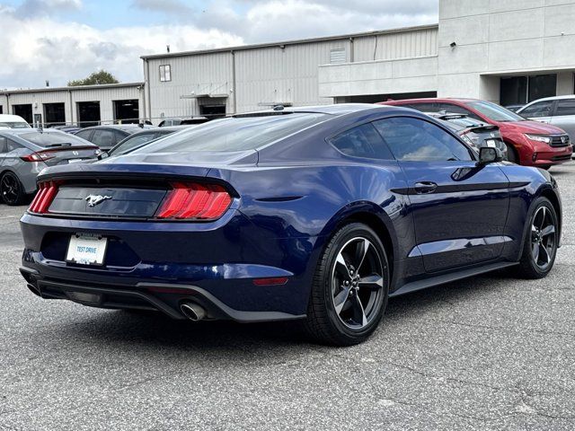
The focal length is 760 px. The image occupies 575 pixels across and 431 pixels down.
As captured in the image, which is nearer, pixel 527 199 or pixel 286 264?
pixel 286 264

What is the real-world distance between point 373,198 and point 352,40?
45.3m

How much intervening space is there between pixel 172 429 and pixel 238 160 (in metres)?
1.54

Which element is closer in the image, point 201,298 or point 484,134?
point 201,298

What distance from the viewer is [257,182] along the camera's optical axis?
402cm

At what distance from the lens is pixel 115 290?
13.3 ft

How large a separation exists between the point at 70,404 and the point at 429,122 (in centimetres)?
322

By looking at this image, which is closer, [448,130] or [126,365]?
[126,365]

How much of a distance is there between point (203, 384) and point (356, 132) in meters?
1.92

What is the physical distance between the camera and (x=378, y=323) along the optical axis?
4656 mm

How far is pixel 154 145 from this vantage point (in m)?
4.97

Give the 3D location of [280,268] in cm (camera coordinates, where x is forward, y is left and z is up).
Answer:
(402, 4, -28)

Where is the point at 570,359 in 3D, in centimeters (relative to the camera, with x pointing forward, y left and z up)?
(413, -153, -78)

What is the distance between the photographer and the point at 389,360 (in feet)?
13.7

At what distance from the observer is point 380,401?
3531 mm

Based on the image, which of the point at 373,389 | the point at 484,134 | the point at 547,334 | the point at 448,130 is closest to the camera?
the point at 373,389

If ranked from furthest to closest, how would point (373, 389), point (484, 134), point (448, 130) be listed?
point (484, 134) > point (448, 130) > point (373, 389)

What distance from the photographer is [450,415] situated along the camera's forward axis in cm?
336

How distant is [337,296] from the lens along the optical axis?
4.37 meters

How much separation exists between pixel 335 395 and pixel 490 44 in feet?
126

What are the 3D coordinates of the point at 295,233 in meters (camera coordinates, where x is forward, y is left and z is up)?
(4.05, -0.04, -0.10)

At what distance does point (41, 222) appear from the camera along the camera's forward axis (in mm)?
4422

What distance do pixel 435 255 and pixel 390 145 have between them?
31.5 inches
